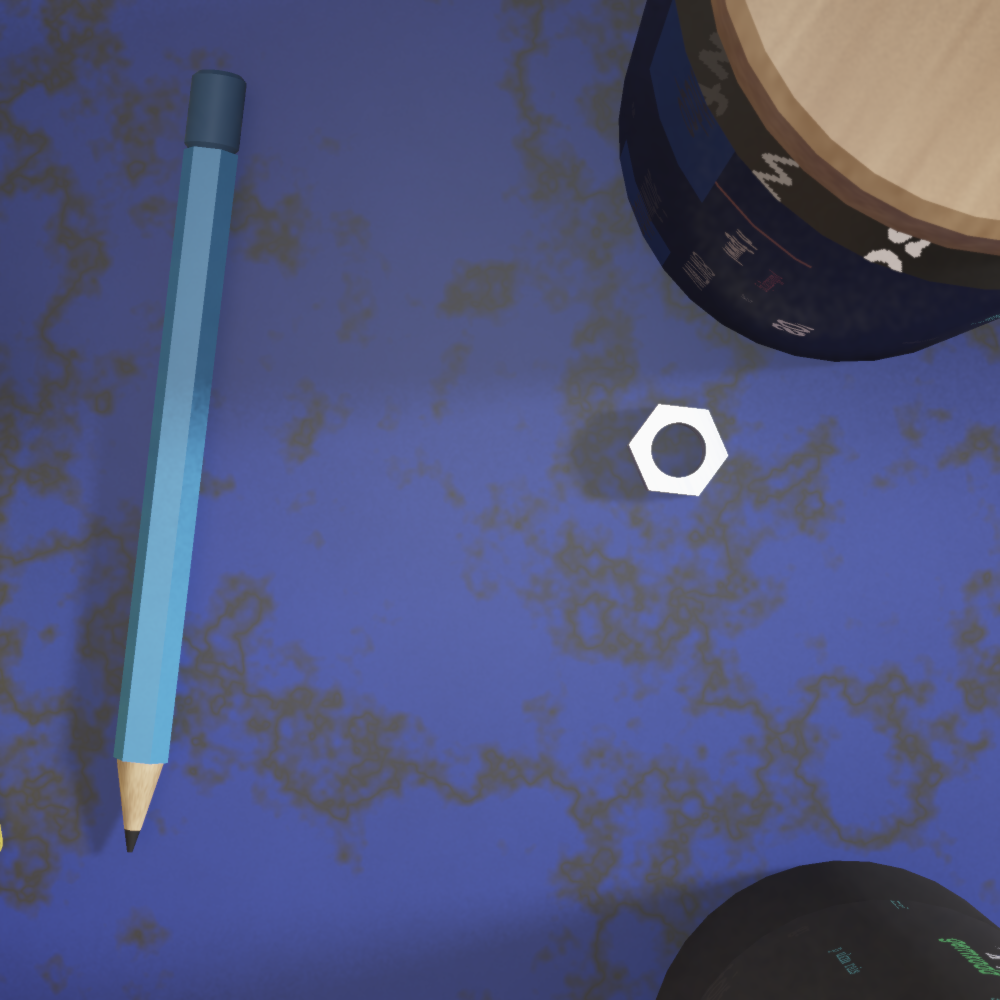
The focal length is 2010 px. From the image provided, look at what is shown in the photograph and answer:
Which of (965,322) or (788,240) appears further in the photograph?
(965,322)

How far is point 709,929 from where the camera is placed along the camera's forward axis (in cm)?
37.2

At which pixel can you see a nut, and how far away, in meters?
(705, 436), 0.374 meters

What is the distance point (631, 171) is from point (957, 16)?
12.5 cm

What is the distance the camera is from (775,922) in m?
0.35

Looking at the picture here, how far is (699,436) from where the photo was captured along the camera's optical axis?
0.38 meters

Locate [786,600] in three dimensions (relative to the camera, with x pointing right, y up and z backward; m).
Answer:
(0.055, -0.019, -0.383)

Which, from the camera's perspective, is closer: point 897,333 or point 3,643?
point 897,333

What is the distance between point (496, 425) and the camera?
0.38 metres

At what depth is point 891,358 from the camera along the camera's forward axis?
15.08 inches

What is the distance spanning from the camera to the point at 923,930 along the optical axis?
0.32m

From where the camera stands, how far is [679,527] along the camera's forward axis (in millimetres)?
383

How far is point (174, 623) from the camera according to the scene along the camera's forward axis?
1.230 ft

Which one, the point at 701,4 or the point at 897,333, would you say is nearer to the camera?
the point at 701,4

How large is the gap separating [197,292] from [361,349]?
3.3 cm

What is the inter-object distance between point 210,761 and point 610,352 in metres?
0.11

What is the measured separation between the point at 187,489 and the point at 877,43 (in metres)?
0.18

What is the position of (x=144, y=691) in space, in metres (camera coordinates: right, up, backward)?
(-0.066, -0.036, -0.373)
